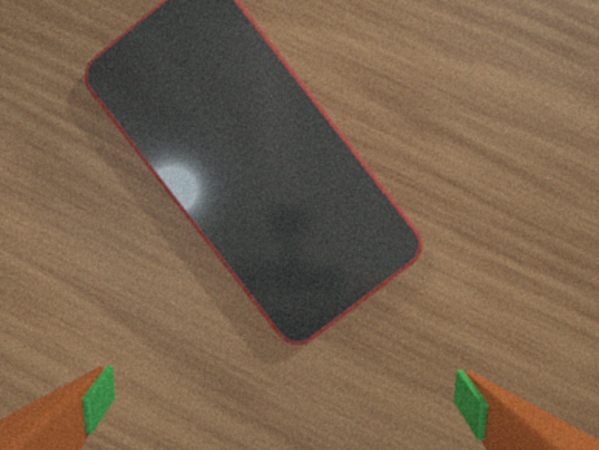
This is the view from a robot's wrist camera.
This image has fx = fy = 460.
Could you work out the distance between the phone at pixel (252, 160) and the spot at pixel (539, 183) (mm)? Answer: 123 millimetres.
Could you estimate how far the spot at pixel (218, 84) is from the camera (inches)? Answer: 7.6 inches.
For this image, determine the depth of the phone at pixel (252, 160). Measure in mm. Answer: 193 millimetres.
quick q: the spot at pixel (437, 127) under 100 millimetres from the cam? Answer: Nope.
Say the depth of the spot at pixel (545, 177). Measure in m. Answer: 0.205 metres.
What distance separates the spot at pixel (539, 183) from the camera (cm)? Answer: 20.4 centimetres.
